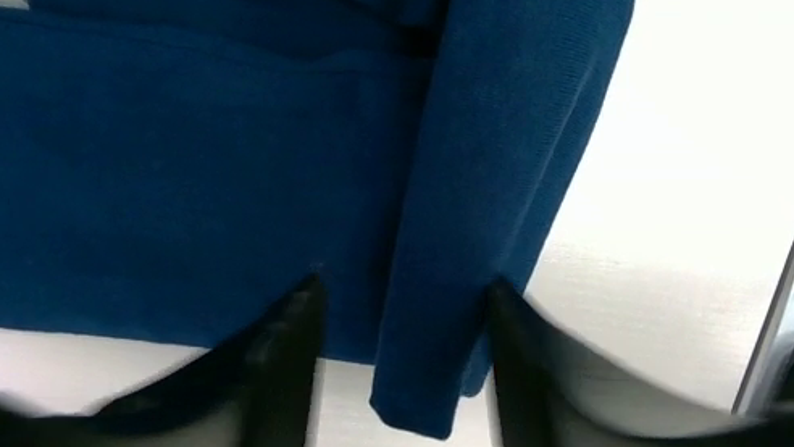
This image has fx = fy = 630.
Input: In the left-right direction, how far is the navy cloth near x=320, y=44 from the fingers? A rough figure will do.
Output: 20 millimeters to the left
Input: Depth reading at the navy cloth? A rough figure will do.
Output: 161 millimeters
